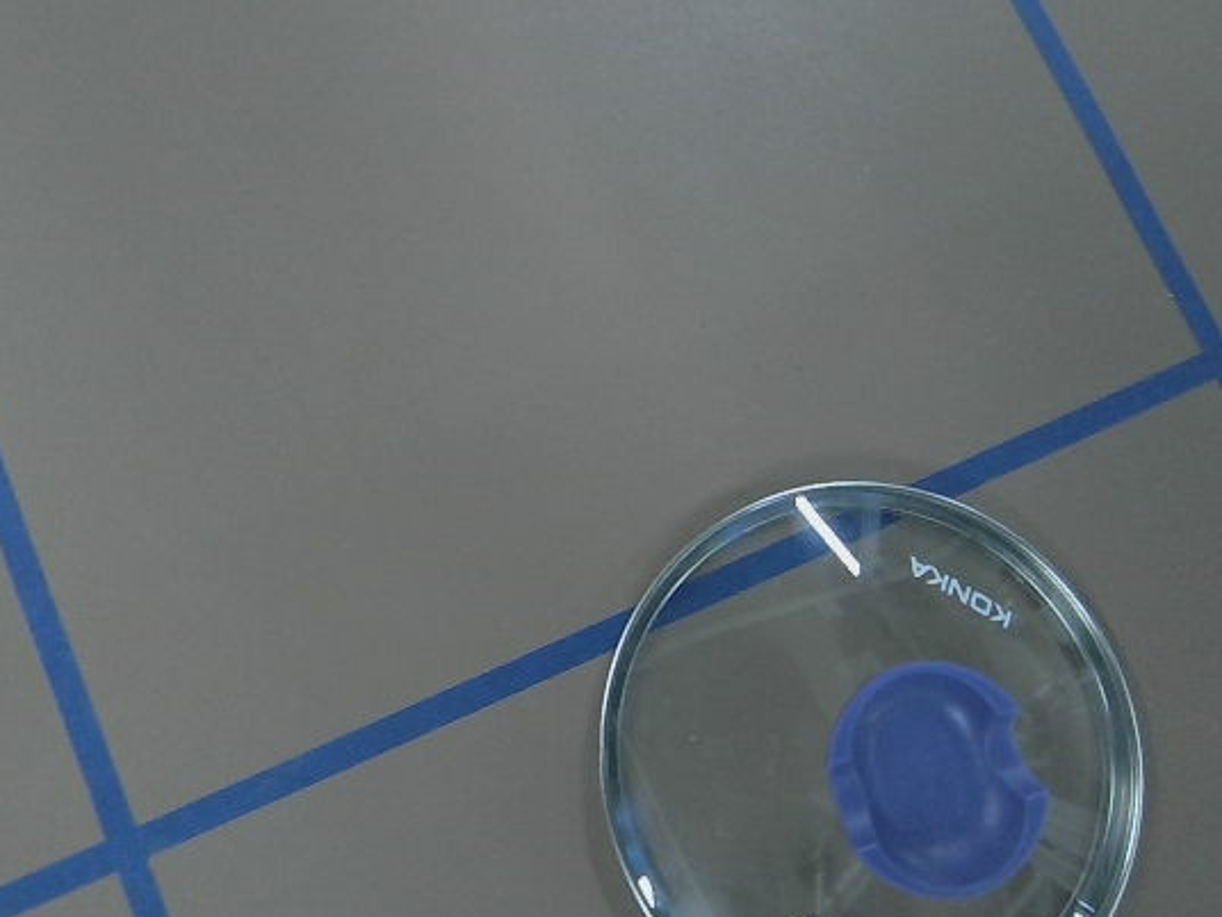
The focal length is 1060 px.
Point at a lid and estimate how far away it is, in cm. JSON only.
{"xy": [869, 737], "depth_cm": 29.8}
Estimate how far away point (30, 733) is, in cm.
33.8
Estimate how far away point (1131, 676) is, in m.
0.353
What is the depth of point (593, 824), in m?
0.339
